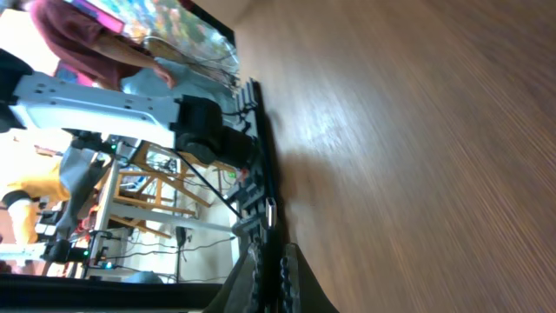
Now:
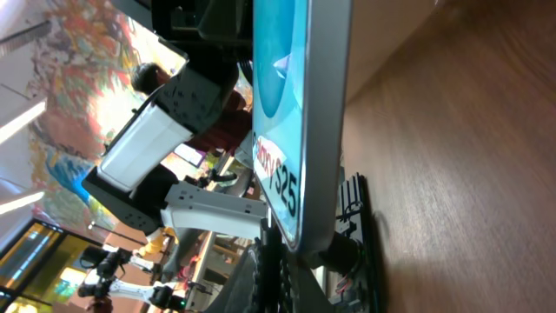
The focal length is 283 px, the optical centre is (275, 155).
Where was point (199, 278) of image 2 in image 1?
[102, 226]
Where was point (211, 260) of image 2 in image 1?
[114, 207]
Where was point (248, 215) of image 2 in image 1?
[129, 111]
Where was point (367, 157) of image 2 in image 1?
[260, 65]
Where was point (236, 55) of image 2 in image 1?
out of view
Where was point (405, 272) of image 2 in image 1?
[294, 154]
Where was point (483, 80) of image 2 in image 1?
out of view
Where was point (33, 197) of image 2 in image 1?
out of view
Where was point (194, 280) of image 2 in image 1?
[96, 228]
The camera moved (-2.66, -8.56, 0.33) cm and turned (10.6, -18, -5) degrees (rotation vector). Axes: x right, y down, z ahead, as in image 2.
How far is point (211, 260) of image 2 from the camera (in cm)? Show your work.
Match in image 1: (114, 207)
Lens distortion: small
Without the rotation = (114, 207) rotated by (-10.6, 18, 5) degrees = (207, 244)
Shift in y = 244 - 260 = -16 px
Pixels from centre = 244 - 155 = 89 px
Depth = (focal length × move down - pixels from centre × move ahead) / shift = (283 × (-8.56) - 89 × 0.33) / (-16) = (-2422.48 - 29.37) / (-16) = -2451.85 / (-16) = 153.2 cm
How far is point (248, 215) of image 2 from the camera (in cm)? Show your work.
Match in image 1: (129, 111)
Lens distortion: small
Without the rotation = (129, 111) rotated by (-10.6, 18, 5) degrees = (232, 158)
Shift in y = 158 - 215 = -57 px
Pixels from centre = 158 - 155 = 3 px
Depth = (focal length × move down - pixels from centre × move ahead) / shift = (283 × (-8.56) - 3 × 0.33) / (-57) = (-2422.48 - 0.99) / (-57) = -2423.47 / (-57) = 42.5 cm
